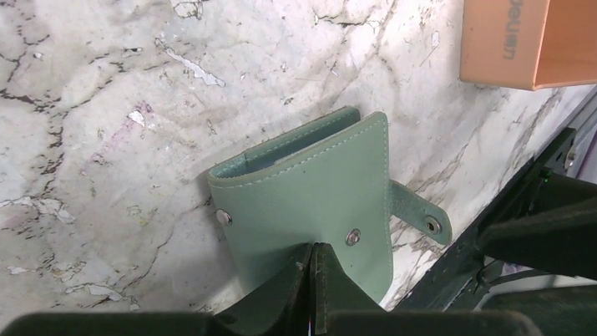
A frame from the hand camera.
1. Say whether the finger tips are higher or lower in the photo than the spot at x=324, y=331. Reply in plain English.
The finger tips are higher in the photo.
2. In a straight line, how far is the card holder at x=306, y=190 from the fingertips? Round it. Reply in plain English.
The straight-line distance between the gripper tips and the card holder is 0.03 m.
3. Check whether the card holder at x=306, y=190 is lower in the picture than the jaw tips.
No.
